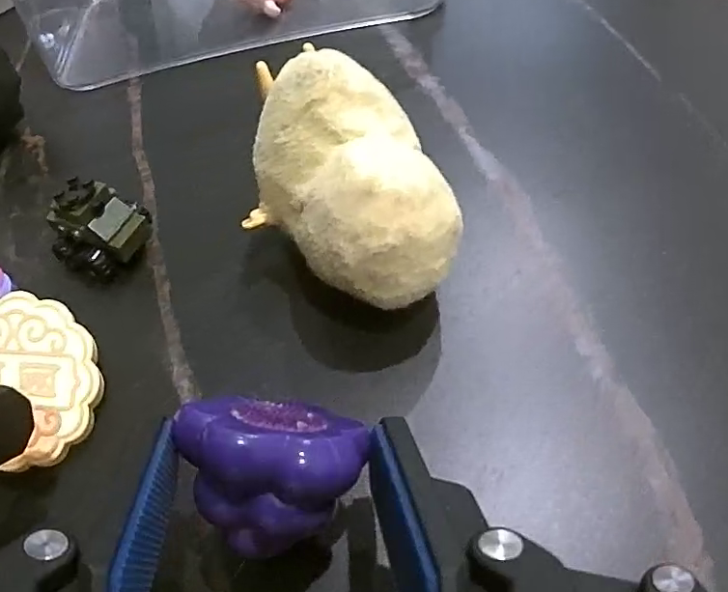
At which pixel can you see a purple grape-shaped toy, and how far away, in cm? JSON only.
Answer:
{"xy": [271, 465], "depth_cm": 10.2}

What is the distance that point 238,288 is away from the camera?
0.194 m

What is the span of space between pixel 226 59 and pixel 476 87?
12.5 centimetres

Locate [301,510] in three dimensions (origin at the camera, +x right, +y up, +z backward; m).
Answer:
(-0.011, -0.041, -0.108)

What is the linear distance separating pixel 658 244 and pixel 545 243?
0.139 ft

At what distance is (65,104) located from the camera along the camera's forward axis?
0.894 ft

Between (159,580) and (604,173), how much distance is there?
20.2 centimetres

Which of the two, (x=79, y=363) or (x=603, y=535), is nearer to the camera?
(x=603, y=535)

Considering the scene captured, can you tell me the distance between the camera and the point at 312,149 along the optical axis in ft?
0.528

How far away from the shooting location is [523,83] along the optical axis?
245 millimetres

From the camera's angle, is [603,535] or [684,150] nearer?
[603,535]

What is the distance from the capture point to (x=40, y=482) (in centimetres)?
15.7

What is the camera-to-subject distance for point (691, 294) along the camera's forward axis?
17.7cm

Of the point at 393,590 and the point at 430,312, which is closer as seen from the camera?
the point at 393,590

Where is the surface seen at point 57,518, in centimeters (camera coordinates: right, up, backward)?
(-8.8, -6.7, -15.0)

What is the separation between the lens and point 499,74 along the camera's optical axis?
0.819 feet

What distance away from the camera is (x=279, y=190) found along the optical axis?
0.560ft

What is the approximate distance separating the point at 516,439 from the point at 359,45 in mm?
202
